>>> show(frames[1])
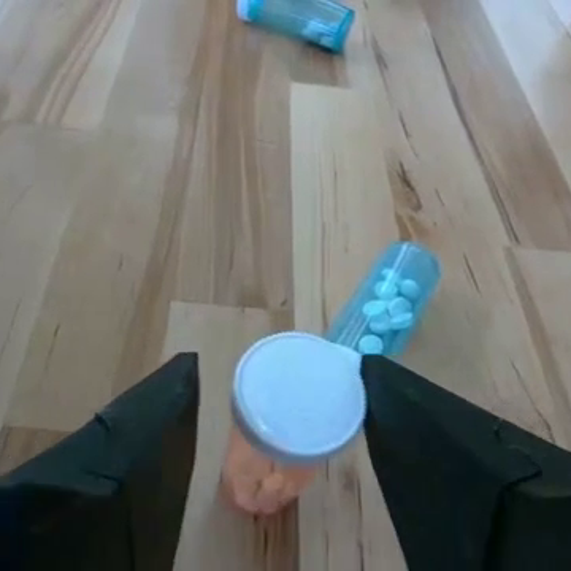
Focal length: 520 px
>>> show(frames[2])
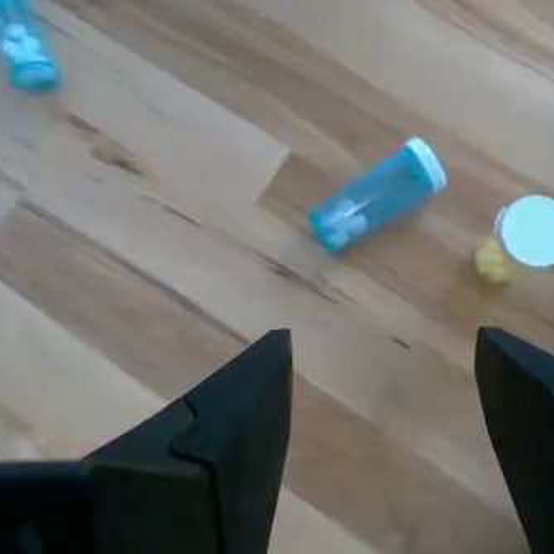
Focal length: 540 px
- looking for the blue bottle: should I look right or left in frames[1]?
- Right.
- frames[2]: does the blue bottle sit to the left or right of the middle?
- Right.
